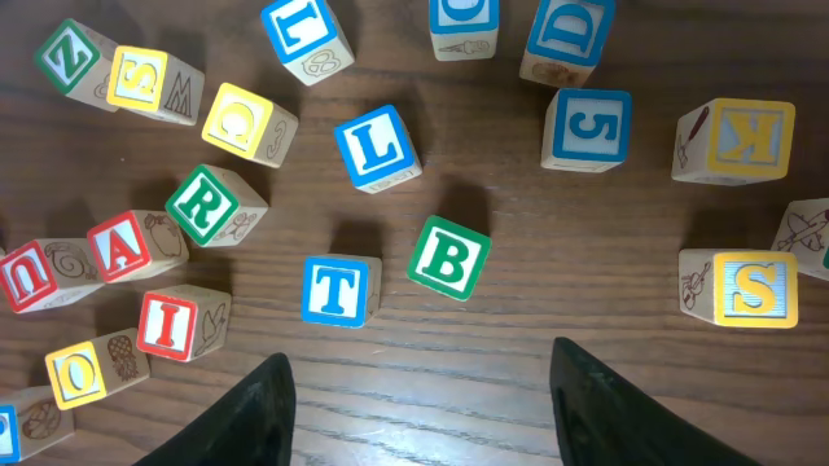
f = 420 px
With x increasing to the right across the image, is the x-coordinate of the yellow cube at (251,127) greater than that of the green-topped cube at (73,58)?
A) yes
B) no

A) yes

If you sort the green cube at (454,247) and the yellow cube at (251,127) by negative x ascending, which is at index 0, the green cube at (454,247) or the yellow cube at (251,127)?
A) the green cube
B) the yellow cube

A) the green cube

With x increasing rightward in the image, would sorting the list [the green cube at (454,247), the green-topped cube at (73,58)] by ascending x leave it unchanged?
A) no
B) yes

A) no

